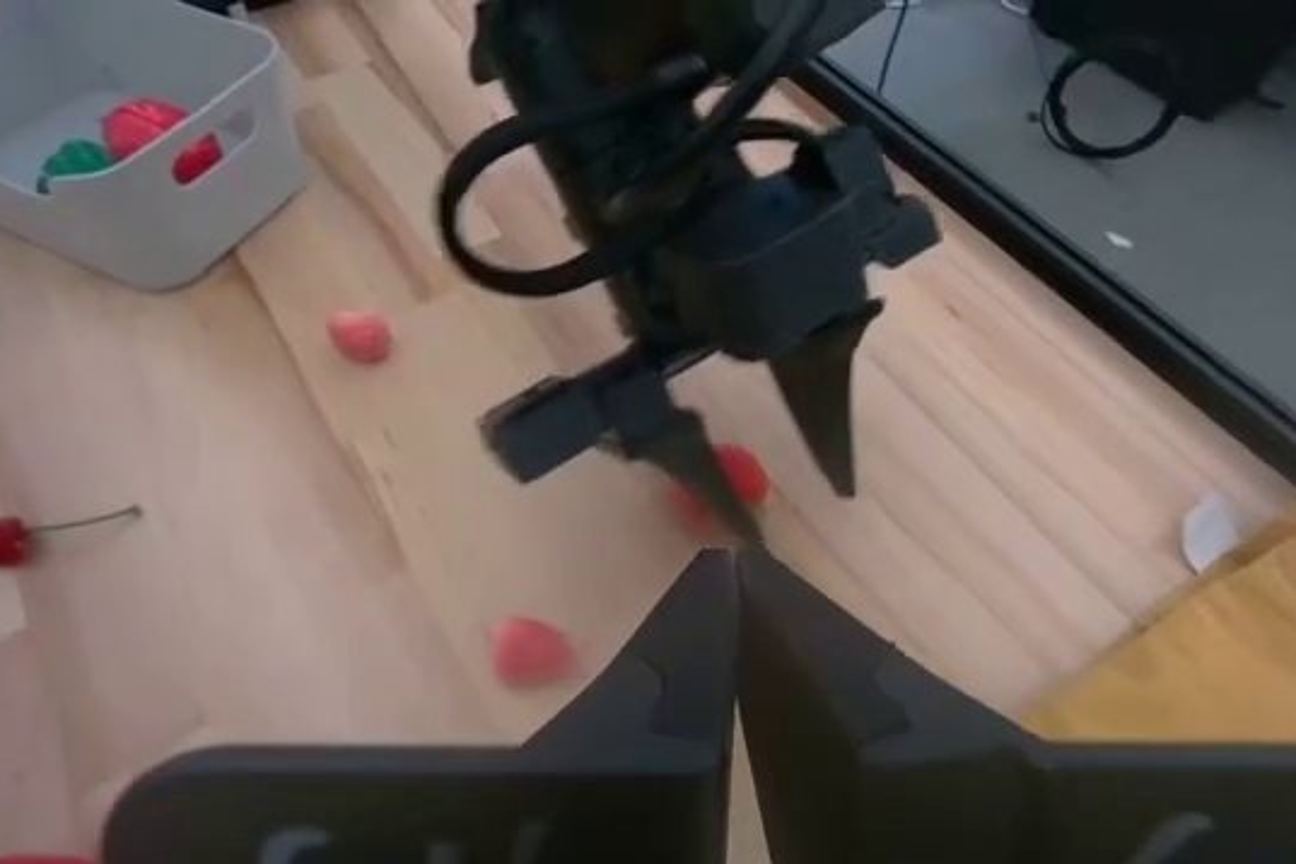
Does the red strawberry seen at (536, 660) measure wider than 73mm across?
no
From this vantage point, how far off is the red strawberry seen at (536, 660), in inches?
12.1in
